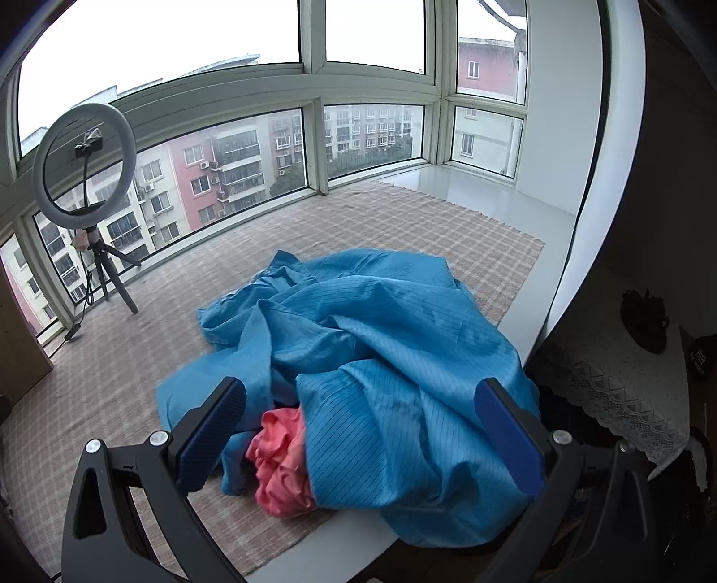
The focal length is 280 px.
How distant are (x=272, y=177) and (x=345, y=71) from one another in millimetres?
430

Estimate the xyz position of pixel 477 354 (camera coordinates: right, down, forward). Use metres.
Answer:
(0.115, 0.052, 0.248)

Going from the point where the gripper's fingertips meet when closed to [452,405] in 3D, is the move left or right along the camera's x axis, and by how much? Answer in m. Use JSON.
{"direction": "right", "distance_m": 0.084}

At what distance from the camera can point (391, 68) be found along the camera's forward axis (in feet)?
2.487

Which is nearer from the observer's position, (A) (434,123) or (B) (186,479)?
(B) (186,479)

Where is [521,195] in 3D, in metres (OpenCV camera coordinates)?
(0.688, -0.447, 0.957)

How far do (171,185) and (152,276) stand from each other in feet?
0.803

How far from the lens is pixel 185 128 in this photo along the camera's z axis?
0.488 meters

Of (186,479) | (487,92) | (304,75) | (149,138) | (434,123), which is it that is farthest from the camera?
(434,123)

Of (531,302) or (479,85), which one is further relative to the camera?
(479,85)

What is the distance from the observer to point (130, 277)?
0.544 m

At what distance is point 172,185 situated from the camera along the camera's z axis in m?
0.564

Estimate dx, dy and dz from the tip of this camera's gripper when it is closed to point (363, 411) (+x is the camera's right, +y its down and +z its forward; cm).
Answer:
(0.4, 6.0, 10.3)

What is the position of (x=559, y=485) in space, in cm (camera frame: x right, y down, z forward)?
(5.0, 4.6, 4.4)

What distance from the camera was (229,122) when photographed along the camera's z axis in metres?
0.579

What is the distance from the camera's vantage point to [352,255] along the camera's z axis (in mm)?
549

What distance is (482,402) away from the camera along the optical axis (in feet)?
0.328

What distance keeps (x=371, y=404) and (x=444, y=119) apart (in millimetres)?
1344

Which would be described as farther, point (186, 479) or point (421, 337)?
point (421, 337)

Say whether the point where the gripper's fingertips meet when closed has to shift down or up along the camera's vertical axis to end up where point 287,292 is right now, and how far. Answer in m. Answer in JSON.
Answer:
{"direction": "up", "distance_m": 0.051}

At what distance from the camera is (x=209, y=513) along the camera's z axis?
0.697 ft

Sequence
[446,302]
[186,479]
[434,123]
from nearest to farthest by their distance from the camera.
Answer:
[186,479], [446,302], [434,123]

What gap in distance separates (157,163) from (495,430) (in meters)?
0.799

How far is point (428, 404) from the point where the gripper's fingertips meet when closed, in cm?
13.7

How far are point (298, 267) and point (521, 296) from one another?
17.82 inches

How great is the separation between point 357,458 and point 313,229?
0.589m

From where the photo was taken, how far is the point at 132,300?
1.628 feet
